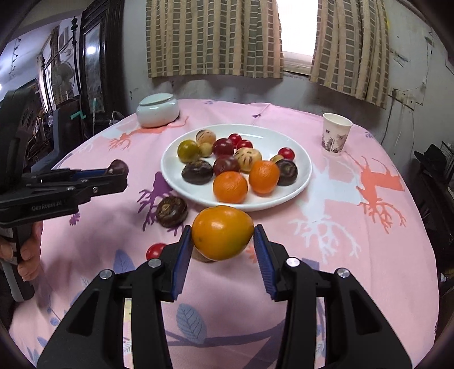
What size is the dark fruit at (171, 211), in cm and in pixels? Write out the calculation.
True span ≈ 4.3 cm
Edges: (171, 195), (171, 228)
Span in the image = 228 - 195 = 33 px
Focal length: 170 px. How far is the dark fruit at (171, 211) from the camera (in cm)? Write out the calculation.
Depth = focal length · true span / span in the image = 170 · 4.3 / 33 = 22.2 cm
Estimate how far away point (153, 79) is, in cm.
110.2
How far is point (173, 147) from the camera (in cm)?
31.4
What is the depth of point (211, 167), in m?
0.266
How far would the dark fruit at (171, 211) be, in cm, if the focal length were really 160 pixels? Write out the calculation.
Depth = focal length · true span / span in the image = 160 · 4.3 / 33 = 20.8 cm
